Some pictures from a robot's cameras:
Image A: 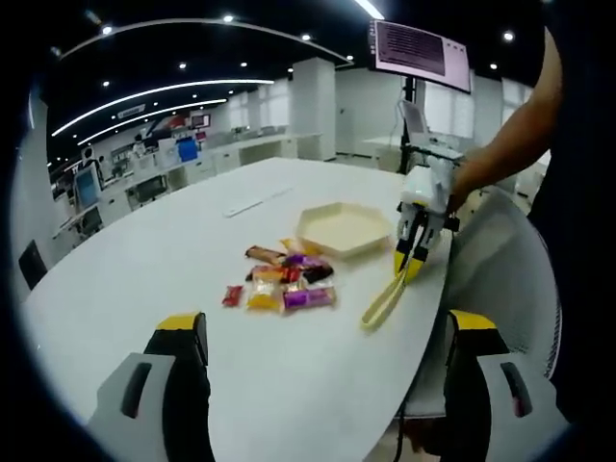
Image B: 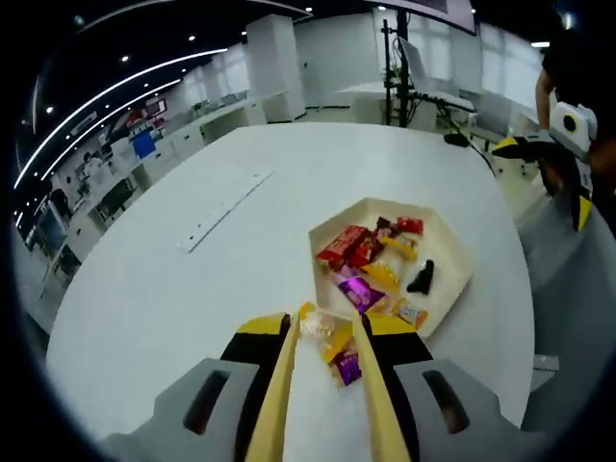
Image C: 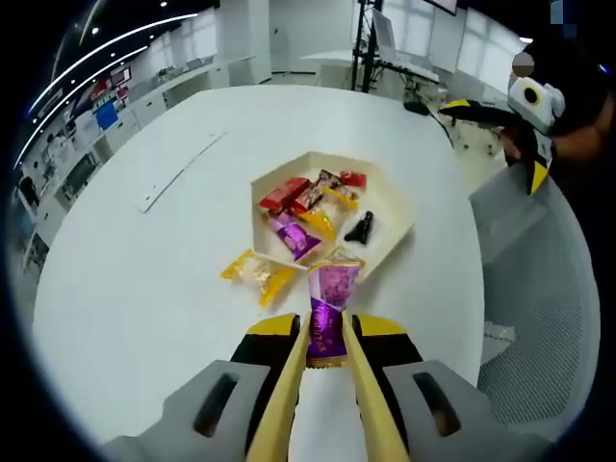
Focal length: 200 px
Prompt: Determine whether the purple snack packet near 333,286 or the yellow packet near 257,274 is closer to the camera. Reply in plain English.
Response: Out of the purple snack packet near 333,286 and the yellow packet near 257,274, closest to the camera is the purple snack packet.

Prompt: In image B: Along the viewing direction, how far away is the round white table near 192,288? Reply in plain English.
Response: Relative to the camera, the round white table near 192,288 sits at a depth of 0.26 m.

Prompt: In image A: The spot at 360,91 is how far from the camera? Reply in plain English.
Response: The z-distance from the camera to the spot at 360,91 is 4.20 m.

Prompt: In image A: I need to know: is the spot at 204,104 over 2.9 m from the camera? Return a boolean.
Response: true

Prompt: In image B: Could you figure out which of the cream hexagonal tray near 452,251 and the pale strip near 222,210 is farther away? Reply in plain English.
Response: Of the cream hexagonal tray near 452,251 and the pale strip near 222,210, the one farther from the camera is the pale strip.

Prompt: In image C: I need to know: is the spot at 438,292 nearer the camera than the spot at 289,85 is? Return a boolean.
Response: true

